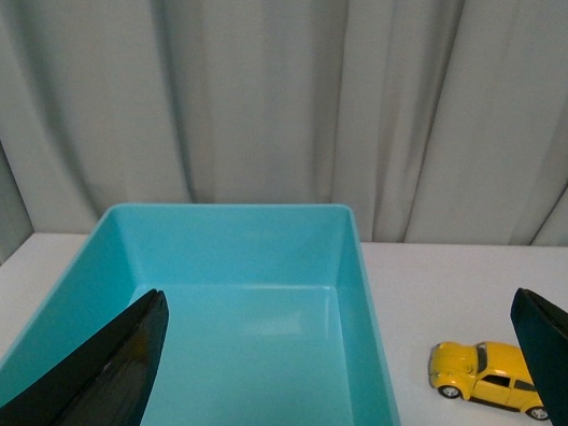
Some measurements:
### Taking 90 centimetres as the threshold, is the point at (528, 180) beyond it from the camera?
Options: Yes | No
No

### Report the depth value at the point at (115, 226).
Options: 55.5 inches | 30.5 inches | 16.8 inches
16.8 inches

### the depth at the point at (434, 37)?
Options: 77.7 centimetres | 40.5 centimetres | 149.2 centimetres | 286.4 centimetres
40.5 centimetres

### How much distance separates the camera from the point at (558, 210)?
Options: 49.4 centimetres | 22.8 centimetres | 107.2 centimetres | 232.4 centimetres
49.4 centimetres

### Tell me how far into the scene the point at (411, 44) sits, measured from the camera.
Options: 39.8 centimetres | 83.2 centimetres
39.8 centimetres

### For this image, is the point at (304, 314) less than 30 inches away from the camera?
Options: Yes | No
Yes

